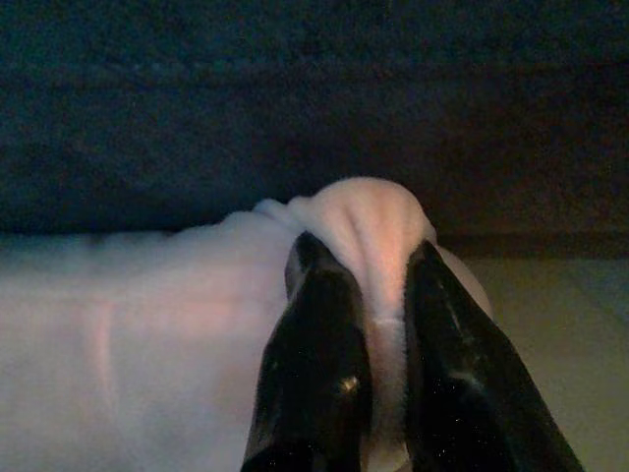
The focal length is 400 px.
<question>How far into the scene is the point at [62, 413], counting from the camera (cm)? Leave out the unit.</question>
<answer>11.0</answer>
<question>Compute the depth of the point at [324, 172] in camera coordinates. (in cm) Leave out the unit.</question>
<answer>10.8</answer>
<question>Is distance camera to the point at [148, 393] smaller than 5.9 centimeters? Reply YES or NO.</question>
<answer>NO</answer>
<question>From this vantage point, how far off is the point at [45, 398] (cm)? Leave out the unit.</question>
<answer>11.2</answer>
<question>Please tell me whether the point at [32, 228] or the point at [229, 316] is farther from the camera.</question>
<answer>point at [32, 228]</answer>
<question>Report the depth value at the point at [130, 295]. (in cm) Leave out the unit.</question>
<answer>11.6</answer>
<question>Checking: how far is the point at [45, 398] from the point at [130, 295] (cm)? Leave out the unit.</question>
<answer>3.7</answer>
<question>Please estimate how far the point at [62, 413] lies from the point at [32, 228]. (in cm) Leave out the unit.</question>
<answer>7.9</answer>
